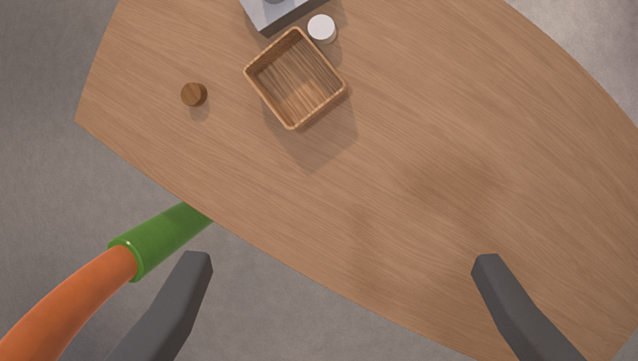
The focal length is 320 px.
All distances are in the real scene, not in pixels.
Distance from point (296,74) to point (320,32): 6.8 centimetres
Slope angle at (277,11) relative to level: 0 deg
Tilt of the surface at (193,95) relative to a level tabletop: 0 deg
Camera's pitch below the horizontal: 76 deg
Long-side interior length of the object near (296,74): 9.2 centimetres
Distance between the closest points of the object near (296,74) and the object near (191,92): 7.7 centimetres
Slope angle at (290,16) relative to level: 89 deg
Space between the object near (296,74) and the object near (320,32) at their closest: 0.5 centimetres
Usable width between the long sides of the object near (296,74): 8.2 centimetres
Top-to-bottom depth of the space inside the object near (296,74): 5.0 centimetres
